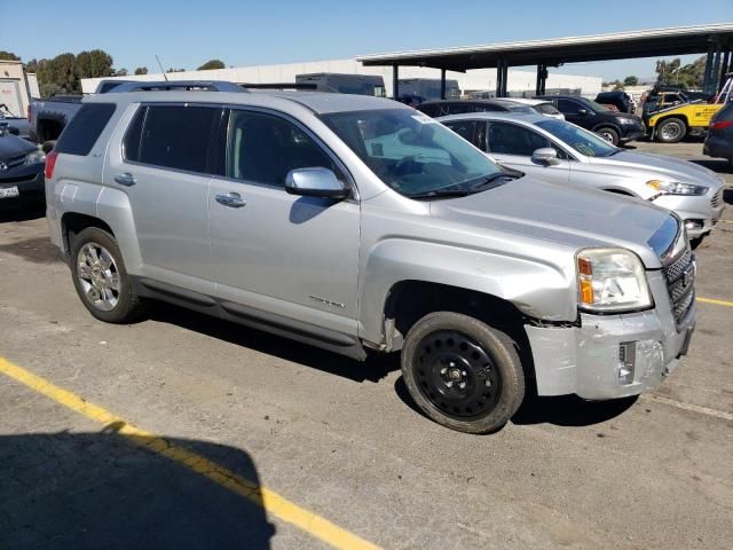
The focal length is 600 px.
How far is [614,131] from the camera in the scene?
1886 centimetres

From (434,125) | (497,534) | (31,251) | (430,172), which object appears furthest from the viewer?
(31,251)

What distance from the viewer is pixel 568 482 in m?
3.05

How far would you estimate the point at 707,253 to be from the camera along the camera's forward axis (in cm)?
730

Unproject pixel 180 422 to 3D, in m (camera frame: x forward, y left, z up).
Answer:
(3.60, 1.11, -0.88)

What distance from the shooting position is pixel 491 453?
332 cm

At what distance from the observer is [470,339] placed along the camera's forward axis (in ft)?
10.8

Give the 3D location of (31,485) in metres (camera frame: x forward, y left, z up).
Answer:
(3.02, 1.67, -1.05)

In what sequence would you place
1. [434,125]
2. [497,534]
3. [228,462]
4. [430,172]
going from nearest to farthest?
[497,534], [228,462], [430,172], [434,125]

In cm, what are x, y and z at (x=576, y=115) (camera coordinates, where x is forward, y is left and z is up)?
(1947, -677, 515)

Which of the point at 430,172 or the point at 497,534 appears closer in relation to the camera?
the point at 497,534

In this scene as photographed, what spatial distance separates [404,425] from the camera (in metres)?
3.59

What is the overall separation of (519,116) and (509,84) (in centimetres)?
6968

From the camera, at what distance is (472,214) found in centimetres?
330

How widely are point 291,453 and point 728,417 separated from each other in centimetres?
262

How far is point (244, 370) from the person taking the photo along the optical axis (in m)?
4.30

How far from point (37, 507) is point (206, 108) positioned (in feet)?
8.87

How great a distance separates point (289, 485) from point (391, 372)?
1458 mm

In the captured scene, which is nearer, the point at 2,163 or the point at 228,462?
the point at 228,462

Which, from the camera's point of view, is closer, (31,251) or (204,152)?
(204,152)

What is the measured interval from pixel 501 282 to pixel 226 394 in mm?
1986

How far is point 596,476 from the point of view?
3104mm

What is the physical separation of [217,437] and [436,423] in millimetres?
1281
